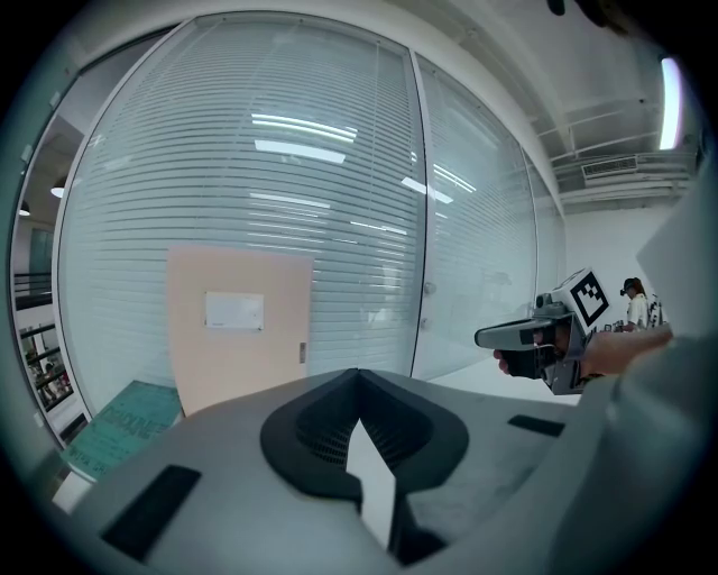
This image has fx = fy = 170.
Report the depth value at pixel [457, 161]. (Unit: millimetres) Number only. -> 483
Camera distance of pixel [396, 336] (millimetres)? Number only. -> 430
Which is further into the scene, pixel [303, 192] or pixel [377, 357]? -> pixel [377, 357]
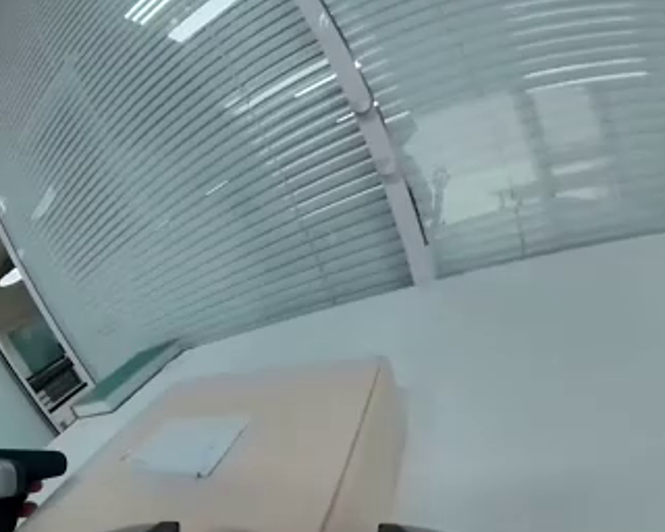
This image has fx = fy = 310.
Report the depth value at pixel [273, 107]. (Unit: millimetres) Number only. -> 526
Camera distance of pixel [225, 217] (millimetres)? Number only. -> 595
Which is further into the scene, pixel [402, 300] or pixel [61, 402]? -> pixel [61, 402]
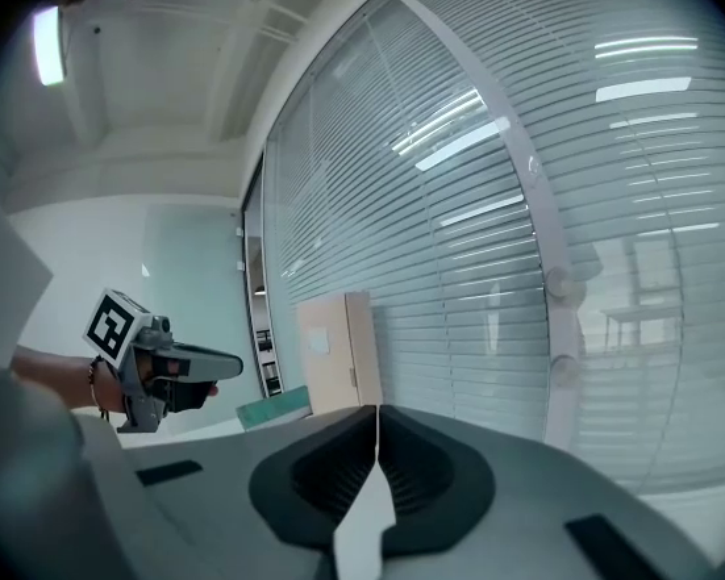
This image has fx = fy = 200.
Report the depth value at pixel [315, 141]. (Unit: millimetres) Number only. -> 618
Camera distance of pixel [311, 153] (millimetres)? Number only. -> 637
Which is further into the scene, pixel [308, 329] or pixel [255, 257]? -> pixel [255, 257]
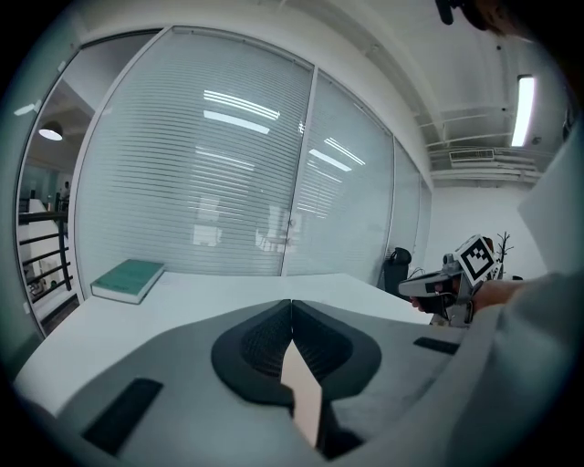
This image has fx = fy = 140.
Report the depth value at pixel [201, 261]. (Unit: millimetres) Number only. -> 530
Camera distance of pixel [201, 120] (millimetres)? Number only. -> 445
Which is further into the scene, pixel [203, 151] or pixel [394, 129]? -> pixel [394, 129]
